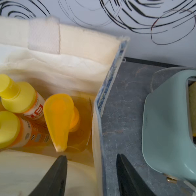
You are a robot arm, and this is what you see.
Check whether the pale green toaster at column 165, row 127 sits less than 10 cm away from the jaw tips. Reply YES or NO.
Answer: NO
